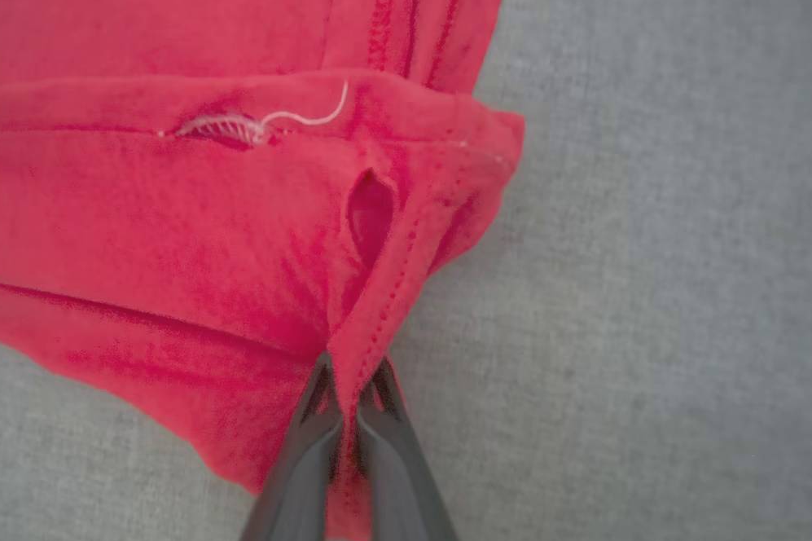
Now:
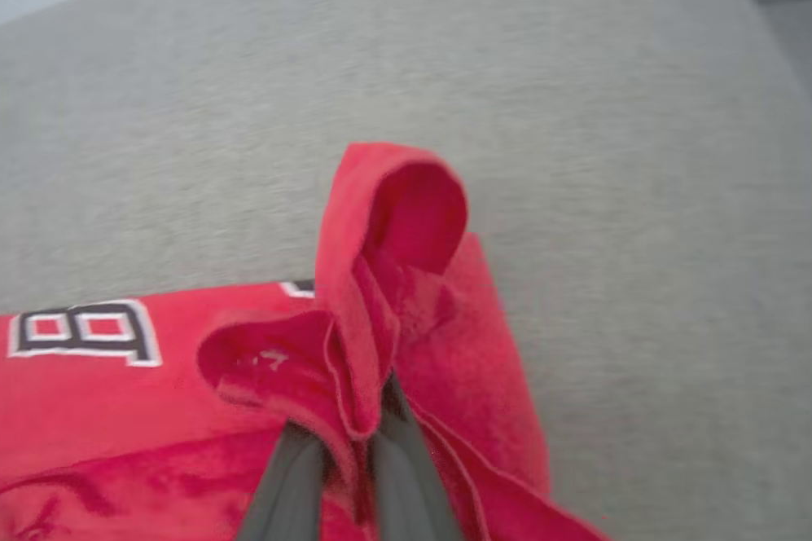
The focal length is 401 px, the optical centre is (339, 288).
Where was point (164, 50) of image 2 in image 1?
out of view
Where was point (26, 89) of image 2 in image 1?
out of view
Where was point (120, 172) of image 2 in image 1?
out of view
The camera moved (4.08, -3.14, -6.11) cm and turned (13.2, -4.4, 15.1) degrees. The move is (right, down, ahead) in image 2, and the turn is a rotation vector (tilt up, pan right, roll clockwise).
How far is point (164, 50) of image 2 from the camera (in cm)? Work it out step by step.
In image 1: out of view, so can't triangulate
Estimated depth ≈ 25.2 cm
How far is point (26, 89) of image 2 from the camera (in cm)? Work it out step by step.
In image 1: out of view, so can't triangulate
Estimated depth ≈ 26.6 cm
